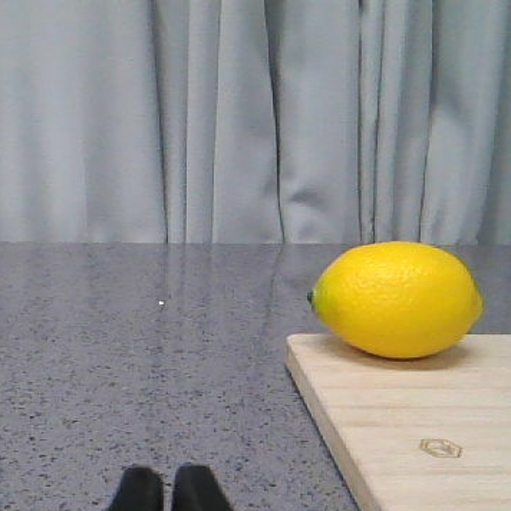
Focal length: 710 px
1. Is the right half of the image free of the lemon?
no
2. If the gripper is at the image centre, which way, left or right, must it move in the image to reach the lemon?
right
